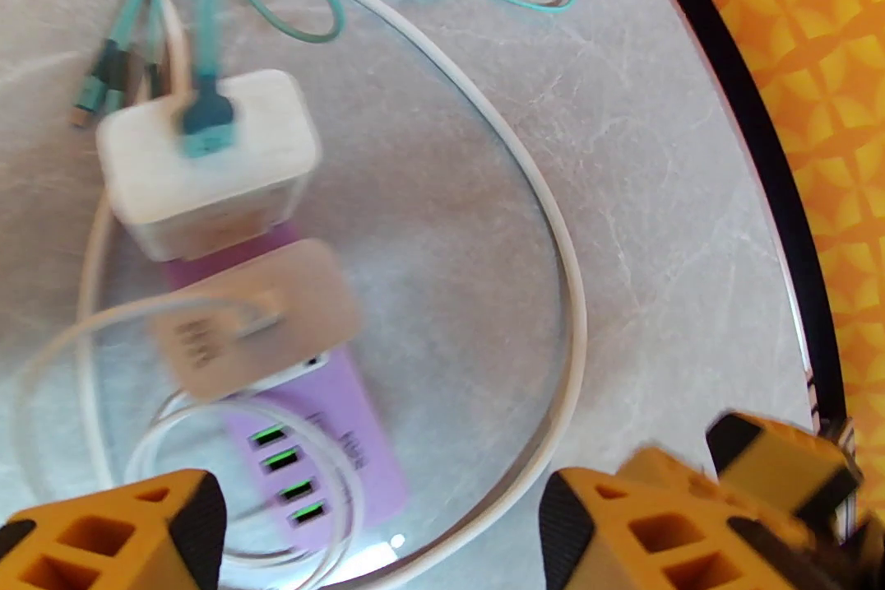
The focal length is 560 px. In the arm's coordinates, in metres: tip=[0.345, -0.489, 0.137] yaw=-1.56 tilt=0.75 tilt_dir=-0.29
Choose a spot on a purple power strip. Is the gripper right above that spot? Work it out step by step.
Purple power strip: pixel (329, 396)
Spot straight below the gripper: (267, 414)
Gap right in the picture ≈ 0.022 m
Gap up in the picture ≈ 0.006 m
Picture right, in the arm's axes = (cos(yaw), sin(yaw)) = (cos(-1.56), sin(-1.56)) = (0.011, -1.000)
Picture up, in the arm's axes = (-sin(yaw), cos(yaw)) = (1.000, 0.011)
Move = gap right × picture right + gap up × picture up = 0.022 × (0.011, -1.000) + 0.006 × (1.000, 0.011) = (0.006, -0.022) m
Goal = tip + move = (0.345, -0.489) + (0.006, -0.022) = (0.351, -0.511) m
Length of the move = √(0.006² + (-0.022)²) = 0.023 m
Lined up (within 0.02 m)? 0.023 ≥ 0.02, so no
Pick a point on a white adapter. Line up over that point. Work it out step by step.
White adapter: pixel (187, 209)
Spot straight below the gripper: (267, 414)
Gap right in the picture ≈ -0.027 m
Gap up in the picture ≈ 0.055 m
Picture right, in the arm's axes = (cos(yaw), sin(yaw)) = (cos(-1.56), sin(-1.56)) = (0.011, -1.000)
Picture up, in the arm's axes = (-sin(yaw), cos(yaw)) = (1.000, 0.011)
Move = gap right × picture right + gap up × picture up = -0.027 × (0.011, -1.000) + 0.055 × (1.000, 0.011) = (0.055, 0.028) m
Goal = tip + move = (0.345, -0.489) + (0.055, 0.028) = (0.400, -0.461) m
Length of the move = √(0.055² + 0.028²) = 0.062 m
Lined up already (within 0.02 m)? 0.062 ≥ 0.02, so no
